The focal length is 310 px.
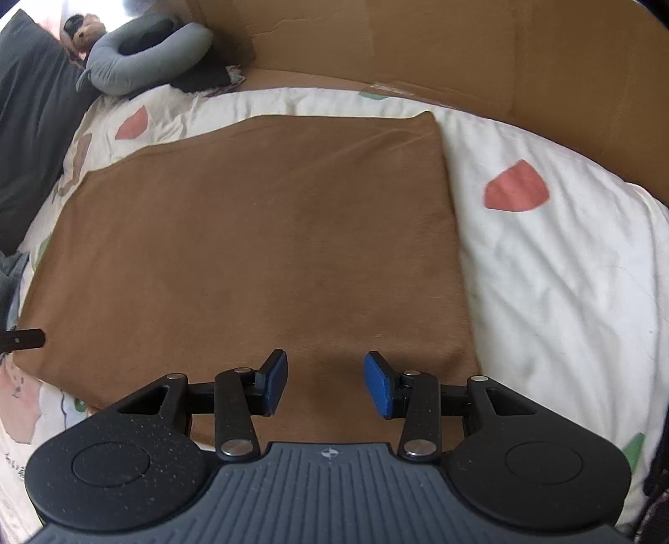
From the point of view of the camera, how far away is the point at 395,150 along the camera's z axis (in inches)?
10.48

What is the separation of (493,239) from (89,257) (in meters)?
0.447

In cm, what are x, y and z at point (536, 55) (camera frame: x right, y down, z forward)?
(22.9, -24.9, 21.2)

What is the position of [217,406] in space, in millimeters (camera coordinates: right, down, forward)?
(-30, 34, 73)

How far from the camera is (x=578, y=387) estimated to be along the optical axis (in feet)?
0.527

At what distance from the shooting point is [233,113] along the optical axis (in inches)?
15.80

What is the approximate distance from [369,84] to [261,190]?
11.98 inches

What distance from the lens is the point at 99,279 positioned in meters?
0.277

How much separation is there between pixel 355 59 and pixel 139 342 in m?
0.512

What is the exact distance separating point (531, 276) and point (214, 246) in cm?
26.7

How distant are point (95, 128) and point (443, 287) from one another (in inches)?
25.23

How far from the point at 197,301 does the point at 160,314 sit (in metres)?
0.039

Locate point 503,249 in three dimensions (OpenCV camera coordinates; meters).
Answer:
(0.144, -0.026, 0.227)

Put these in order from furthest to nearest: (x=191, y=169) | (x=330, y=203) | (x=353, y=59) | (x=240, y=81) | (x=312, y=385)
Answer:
(x=240, y=81) → (x=353, y=59) → (x=191, y=169) → (x=330, y=203) → (x=312, y=385)

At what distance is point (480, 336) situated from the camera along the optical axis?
20.3 centimetres

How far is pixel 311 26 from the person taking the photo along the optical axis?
16.20 inches

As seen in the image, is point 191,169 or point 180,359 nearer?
point 180,359

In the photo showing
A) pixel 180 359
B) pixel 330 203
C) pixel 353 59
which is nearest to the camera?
pixel 180 359

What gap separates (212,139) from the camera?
34.6 cm

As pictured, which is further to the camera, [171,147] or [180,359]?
[171,147]

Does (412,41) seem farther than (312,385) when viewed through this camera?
Yes

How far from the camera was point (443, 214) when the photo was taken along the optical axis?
21.7 centimetres

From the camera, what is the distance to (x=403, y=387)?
9.5 centimetres
